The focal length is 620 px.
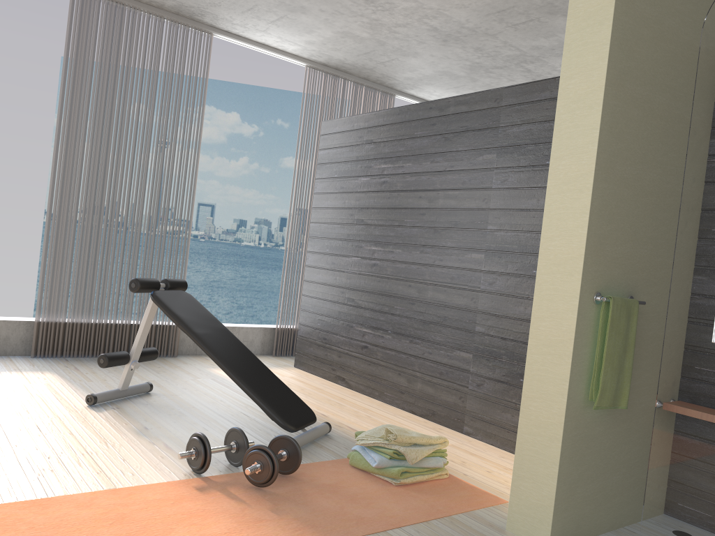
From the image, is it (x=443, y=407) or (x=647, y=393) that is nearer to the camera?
(x=647, y=393)

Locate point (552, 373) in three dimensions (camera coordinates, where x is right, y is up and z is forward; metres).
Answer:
(0.74, -0.40, 2.34)

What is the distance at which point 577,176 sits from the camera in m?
2.32

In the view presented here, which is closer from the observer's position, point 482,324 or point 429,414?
point 482,324

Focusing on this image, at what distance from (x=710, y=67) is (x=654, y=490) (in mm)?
1389

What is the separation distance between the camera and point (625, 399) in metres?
2.40

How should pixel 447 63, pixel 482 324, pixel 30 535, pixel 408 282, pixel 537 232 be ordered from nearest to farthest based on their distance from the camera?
pixel 30 535, pixel 537 232, pixel 482 324, pixel 408 282, pixel 447 63

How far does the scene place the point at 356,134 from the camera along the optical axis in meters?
4.94

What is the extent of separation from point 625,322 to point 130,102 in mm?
4003

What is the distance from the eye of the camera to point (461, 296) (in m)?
3.91

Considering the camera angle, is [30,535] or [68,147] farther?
[68,147]

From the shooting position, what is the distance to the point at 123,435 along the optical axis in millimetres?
3041

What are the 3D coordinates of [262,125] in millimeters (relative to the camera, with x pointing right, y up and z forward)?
(-5192, 7798, 33982)

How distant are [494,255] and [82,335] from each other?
124 inches

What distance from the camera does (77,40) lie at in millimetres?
4546

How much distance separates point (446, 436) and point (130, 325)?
9.09 feet

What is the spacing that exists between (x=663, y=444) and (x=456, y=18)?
3.33 meters

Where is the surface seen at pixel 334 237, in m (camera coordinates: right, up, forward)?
(-0.19, 0.25, 5.05)

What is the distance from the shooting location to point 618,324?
2.33 meters

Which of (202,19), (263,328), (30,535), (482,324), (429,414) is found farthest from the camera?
(263,328)

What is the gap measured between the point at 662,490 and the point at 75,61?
4584 millimetres

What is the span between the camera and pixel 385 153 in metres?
4.62

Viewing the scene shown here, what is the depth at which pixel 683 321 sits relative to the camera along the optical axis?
6.57ft
